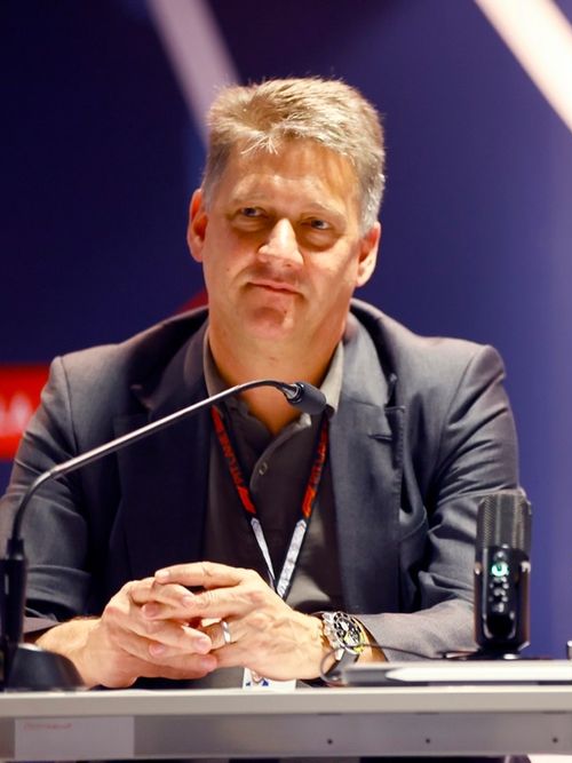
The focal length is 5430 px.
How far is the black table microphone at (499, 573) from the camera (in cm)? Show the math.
Opposite edges: (504, 490), (500, 658)
True span across the view ~ 14.9 cm
Apparent span = sqrt((504 - 500)**2 + (658 - 490)**2) = 168 px
Depth = focal length * true span / apparent span = 5430 * 14.9 / 168 = 481.6 cm
